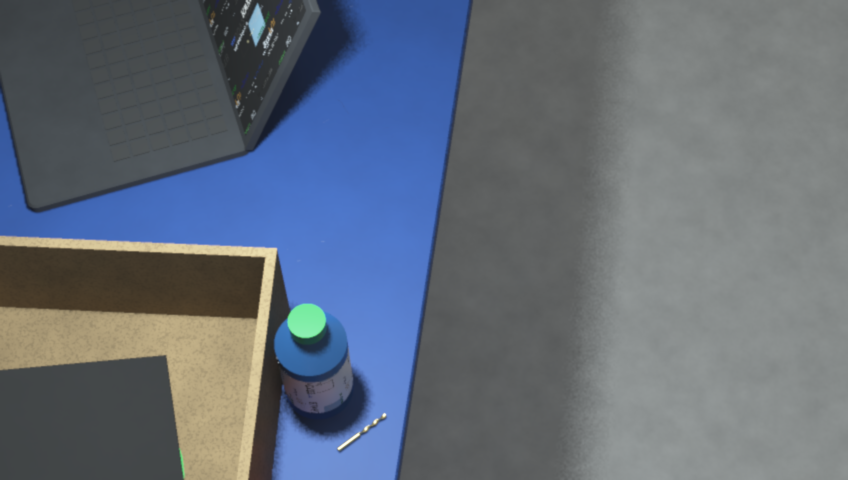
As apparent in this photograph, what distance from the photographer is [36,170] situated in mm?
1341

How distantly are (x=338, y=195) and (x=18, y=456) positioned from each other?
388 millimetres

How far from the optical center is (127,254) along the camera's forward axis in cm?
117.8

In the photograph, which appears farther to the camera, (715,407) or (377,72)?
(715,407)

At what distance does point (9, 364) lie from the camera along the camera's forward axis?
1251 millimetres

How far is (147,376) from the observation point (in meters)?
1.18

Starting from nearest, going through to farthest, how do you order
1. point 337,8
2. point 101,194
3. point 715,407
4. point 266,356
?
point 266,356, point 101,194, point 337,8, point 715,407

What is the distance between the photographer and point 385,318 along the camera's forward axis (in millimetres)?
1272

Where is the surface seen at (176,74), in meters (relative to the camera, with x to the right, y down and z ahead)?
(-0.243, -0.163, 1.393)

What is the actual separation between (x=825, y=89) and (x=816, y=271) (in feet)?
1.19

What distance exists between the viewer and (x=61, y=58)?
1.41 meters

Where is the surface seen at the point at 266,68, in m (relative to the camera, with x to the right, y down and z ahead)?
(-0.144, -0.157, 1.297)

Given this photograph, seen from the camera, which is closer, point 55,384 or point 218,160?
point 55,384

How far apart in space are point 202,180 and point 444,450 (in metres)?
0.90

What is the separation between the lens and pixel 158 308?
1.26 m

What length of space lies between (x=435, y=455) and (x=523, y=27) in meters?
0.82

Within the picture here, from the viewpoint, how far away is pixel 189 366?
1248 mm
